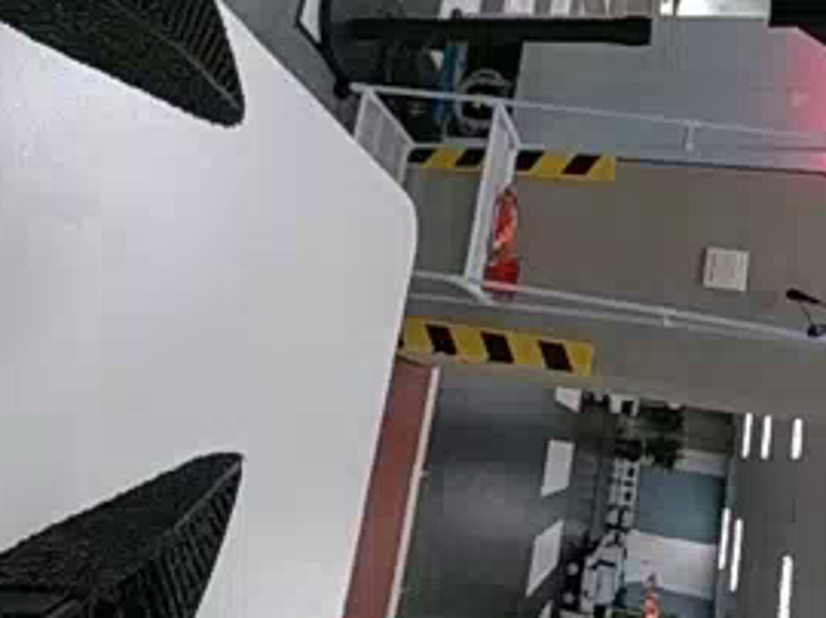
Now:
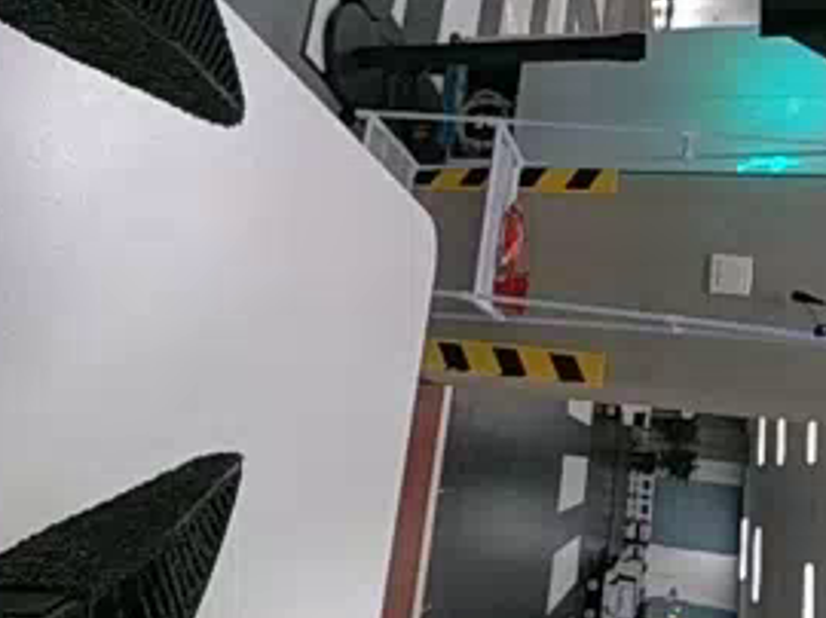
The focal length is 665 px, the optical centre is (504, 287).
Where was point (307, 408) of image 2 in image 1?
[259, 406]
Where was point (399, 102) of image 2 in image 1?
[396, 77]
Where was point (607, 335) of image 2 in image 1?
[596, 324]
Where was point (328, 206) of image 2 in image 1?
[291, 186]
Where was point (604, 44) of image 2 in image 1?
[609, 27]
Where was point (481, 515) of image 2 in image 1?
[464, 497]
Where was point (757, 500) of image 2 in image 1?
[739, 491]
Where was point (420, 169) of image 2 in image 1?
[415, 147]
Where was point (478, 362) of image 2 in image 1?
[466, 346]
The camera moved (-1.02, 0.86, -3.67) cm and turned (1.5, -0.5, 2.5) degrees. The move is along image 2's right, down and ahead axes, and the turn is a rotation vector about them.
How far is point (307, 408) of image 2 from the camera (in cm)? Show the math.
In image 1: (259, 406)
Lens distortion: small
Without the rotation = (259, 406) rotated by (-1.5, 0.5, -2.5) degrees = (270, 434)
Parallax in x = 270 − 307 = -37 px
Pixels from centre = 270 − 504 = -234 px
Depth = (focal length × move right − pixels from centre × move ahead) / parallax = (665 × (-1.02) − (-234) × (-3.67)) / (-37) = (-678.3 − 858.78) / (-37) = -1537.08 / (-37) = 41.5 cm
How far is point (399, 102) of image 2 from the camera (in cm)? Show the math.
In image 1: (396, 77)
Lens distortion: small
Without the rotation = (396, 77) rotated by (-1.5, 0.5, -2.5) degrees = (394, 101)
Parallax in x = 394 − 399 = -5 px, too small to triangulate
Depth by eye ≈ 234.1 cm
